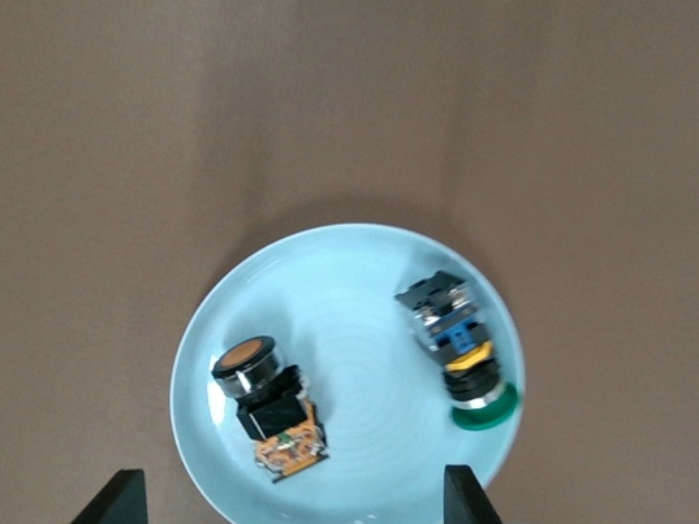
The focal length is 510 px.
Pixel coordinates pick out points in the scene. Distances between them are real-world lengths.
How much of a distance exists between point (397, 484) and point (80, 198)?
23.3 cm

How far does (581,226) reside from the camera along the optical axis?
0.283 metres

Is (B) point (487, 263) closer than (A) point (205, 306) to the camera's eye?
No

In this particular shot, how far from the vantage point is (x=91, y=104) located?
0.782ft

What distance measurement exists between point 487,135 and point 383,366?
0.134 metres

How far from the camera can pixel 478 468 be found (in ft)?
0.929

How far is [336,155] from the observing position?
259 millimetres

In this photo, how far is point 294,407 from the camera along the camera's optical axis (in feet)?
0.798

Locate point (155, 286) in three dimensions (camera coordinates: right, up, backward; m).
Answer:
(-0.100, -0.013, -0.255)

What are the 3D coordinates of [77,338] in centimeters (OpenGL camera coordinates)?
(-14.1, -4.0, -25.3)

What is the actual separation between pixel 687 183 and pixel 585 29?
4.09 inches

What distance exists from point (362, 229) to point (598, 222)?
136 millimetres

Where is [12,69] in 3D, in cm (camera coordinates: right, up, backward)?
(-15.7, 9.0, -23.1)

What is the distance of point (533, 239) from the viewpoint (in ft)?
0.920

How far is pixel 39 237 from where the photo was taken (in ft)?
0.798

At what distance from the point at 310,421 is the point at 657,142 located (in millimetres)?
239

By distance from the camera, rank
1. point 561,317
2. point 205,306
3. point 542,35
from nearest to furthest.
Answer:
point 205,306 → point 542,35 → point 561,317

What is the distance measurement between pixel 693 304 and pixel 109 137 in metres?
0.334

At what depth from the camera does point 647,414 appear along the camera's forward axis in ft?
1.010

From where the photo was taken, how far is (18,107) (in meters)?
0.234

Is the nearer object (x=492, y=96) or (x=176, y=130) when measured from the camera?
(x=176, y=130)

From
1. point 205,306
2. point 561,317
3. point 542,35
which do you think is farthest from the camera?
point 561,317
